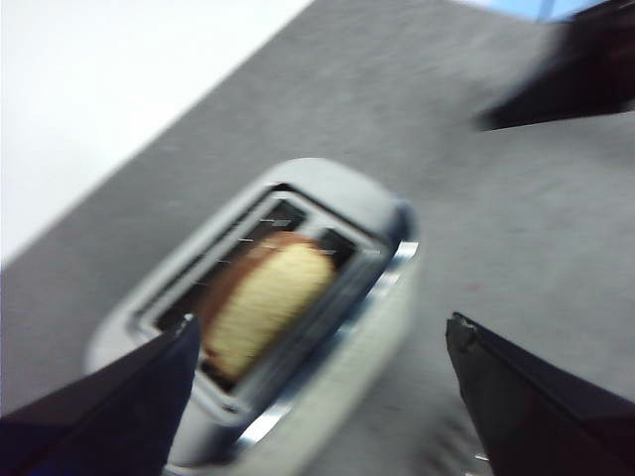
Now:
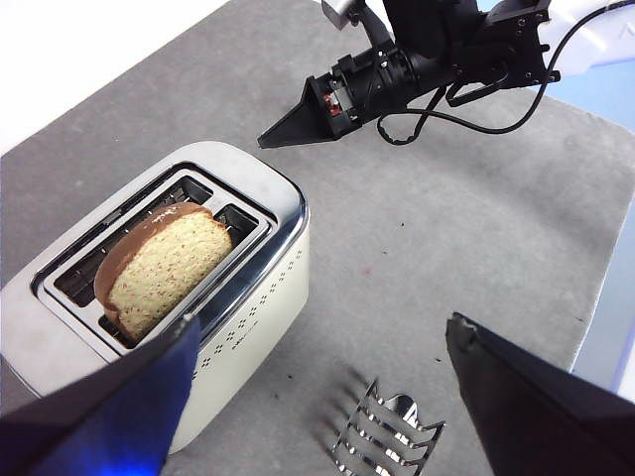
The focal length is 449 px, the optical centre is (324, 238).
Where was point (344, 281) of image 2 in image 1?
[452, 299]
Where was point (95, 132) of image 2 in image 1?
[186, 149]
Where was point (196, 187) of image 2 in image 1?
[294, 211]
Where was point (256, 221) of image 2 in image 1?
[359, 247]
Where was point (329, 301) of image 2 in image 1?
[436, 323]
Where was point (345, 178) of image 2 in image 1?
[445, 180]
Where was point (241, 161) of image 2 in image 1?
[338, 178]
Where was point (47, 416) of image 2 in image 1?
on the gripper
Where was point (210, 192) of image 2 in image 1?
[309, 216]
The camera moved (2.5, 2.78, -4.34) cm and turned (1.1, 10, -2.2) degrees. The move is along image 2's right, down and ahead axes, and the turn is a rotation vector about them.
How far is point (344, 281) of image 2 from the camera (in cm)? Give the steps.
In image 1: (452, 299)
Lens distortion: small
Without the rotation = (452, 299) rotated by (-1.1, -10, 2.2) degrees = (368, 309)
Disparity in y = 309 - 281 = 28 px
Pixels from centre = 309 - 238 = 71 px
Depth = (focal length · move down - pixels from centre · move ahead) / disparity = (449 · 2.78 - 71 · (-4.34)) / 28 = (1248.22 - (-308.14)) / 28 = 1556.36 / 28 = 55.6 cm
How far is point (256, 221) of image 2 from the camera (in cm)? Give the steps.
In image 1: (359, 247)
Lens distortion: small
Without the rotation = (359, 247) rotated by (-1.1, -10, 2.2) degrees = (280, 256)
Disparity in y = 256 - 221 = 35 px
Pixels from centre = 256 - 238 = 18 px
Depth = (focal length · move down - pixels from centre · move ahead) / disparity = (449 · 2.78 - 18 · (-4.34)) / 35 = (1248.22 - (-78.12)) / 35 = 1326.34 / 35 = 37.9 cm
